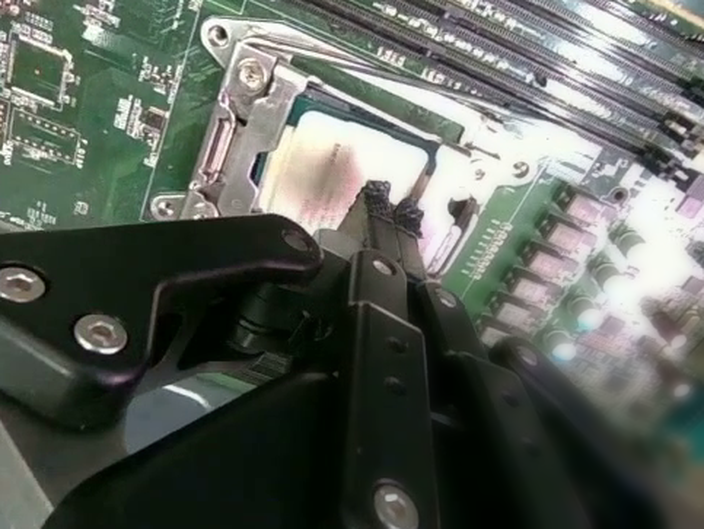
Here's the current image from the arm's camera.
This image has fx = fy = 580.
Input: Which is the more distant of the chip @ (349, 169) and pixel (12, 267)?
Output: That's the chip @ (349, 169).
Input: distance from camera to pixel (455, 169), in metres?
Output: Around 0.164 m.
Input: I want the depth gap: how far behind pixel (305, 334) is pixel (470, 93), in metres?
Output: Pixel (470, 93) is 0.051 m farther back.
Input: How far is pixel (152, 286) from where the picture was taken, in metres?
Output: I'd estimate 0.082 m.
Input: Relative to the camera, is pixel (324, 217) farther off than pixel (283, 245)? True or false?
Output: true
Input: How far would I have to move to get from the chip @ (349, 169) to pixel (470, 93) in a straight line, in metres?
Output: That's roughly 0.039 m.
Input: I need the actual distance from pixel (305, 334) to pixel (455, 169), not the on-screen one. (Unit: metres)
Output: The distance is about 0.077 m.
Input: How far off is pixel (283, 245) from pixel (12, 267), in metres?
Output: 0.048 m
